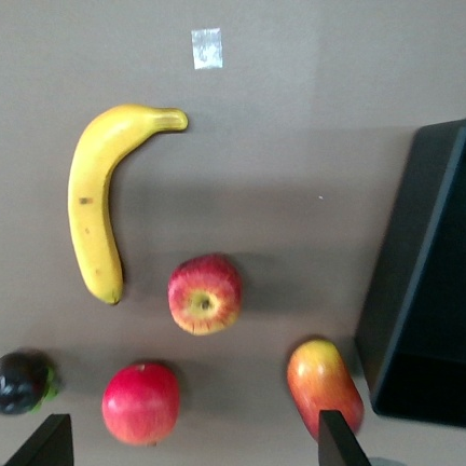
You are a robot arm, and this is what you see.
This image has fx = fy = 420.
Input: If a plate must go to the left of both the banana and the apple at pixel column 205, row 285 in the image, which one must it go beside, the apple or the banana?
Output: The banana
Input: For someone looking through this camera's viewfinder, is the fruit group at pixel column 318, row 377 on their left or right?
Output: Right
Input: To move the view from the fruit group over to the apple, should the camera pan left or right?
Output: Left
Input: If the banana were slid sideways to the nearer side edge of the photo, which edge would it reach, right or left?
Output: Left
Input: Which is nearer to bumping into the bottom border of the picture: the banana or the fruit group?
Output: The fruit group
